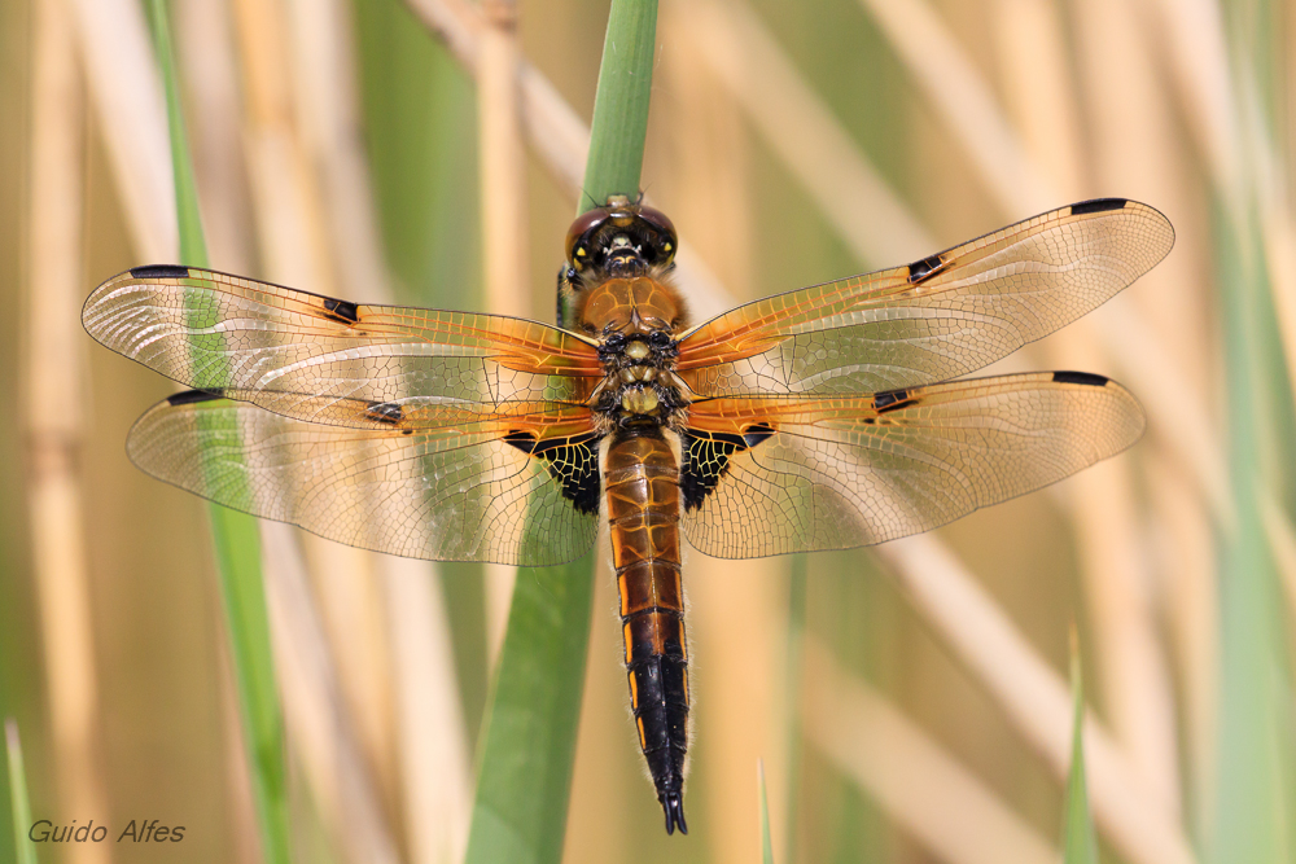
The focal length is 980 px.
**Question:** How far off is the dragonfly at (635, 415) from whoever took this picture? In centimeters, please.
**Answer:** 6.9

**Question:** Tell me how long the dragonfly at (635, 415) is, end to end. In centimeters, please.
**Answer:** 6.9

